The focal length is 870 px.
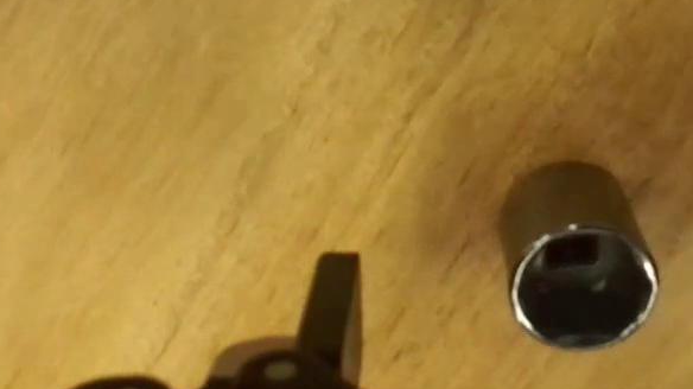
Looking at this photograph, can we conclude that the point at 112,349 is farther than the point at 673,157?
Yes

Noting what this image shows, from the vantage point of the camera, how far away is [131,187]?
0.609 ft

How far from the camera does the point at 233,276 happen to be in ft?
0.631

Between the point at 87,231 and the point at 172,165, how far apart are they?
2.5cm

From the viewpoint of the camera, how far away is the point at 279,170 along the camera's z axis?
0.180 metres

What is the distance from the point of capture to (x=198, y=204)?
0.185m

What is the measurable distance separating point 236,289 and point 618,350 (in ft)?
0.281

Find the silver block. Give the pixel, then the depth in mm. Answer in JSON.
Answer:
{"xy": [577, 246], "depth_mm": 159}

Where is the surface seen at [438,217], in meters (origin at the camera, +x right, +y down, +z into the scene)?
(0.019, 0.005, 0.180)

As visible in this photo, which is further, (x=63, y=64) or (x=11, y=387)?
(x=11, y=387)

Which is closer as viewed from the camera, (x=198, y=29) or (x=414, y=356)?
(x=198, y=29)

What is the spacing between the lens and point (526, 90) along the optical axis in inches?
6.54

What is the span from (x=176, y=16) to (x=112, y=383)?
82 millimetres

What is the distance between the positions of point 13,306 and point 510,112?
118 millimetres

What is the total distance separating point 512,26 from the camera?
161 millimetres

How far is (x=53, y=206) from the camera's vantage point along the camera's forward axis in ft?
0.623

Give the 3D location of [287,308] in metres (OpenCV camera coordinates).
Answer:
(-0.013, 0.025, 0.194)

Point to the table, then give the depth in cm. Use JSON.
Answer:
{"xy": [35, 115], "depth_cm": 18.1}

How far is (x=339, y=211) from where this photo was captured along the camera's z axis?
18.2 centimetres
